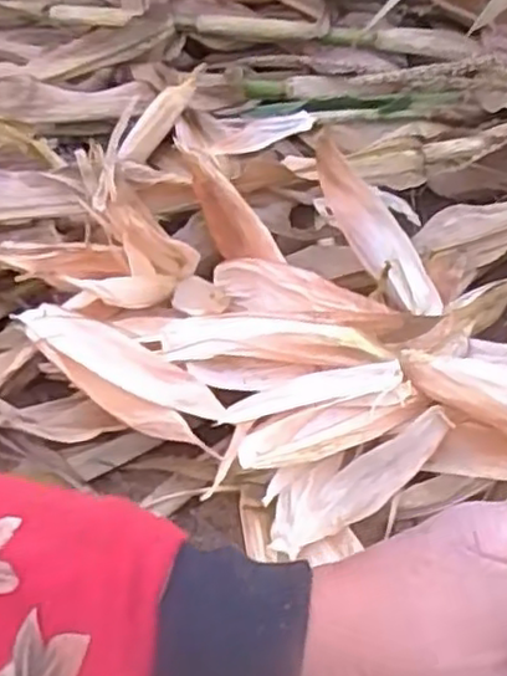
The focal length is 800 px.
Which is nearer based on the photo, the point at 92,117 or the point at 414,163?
the point at 414,163

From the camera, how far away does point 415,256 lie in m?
0.729

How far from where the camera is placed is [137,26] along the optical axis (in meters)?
0.986

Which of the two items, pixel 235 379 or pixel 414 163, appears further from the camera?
pixel 414 163

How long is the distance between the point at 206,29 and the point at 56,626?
895 millimetres

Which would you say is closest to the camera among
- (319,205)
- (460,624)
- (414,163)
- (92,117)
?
(460,624)

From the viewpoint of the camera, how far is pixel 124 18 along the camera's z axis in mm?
995

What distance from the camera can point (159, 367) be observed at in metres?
0.689

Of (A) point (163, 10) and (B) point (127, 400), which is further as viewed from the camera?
(A) point (163, 10)

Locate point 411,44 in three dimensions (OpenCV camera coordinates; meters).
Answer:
(0.197, -0.366, 0.972)

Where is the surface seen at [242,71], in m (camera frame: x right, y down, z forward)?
(-0.012, -0.342, 1.026)

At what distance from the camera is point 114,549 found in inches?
10.42

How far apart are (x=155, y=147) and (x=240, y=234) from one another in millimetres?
274

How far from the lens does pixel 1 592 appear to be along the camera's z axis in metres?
0.245

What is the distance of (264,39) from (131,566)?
34.10 inches

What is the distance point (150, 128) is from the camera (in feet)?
3.143

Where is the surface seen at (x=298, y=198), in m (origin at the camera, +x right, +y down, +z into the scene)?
(0.046, -0.139, 0.791)

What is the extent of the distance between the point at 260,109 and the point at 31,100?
0.887 feet

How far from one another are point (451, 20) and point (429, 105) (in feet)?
0.372

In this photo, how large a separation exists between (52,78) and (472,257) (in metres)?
0.563

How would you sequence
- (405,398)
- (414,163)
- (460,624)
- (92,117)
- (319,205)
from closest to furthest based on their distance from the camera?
(460,624) → (405,398) → (319,205) → (414,163) → (92,117)

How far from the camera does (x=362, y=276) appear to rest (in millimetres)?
759

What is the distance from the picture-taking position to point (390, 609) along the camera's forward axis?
0.806ft
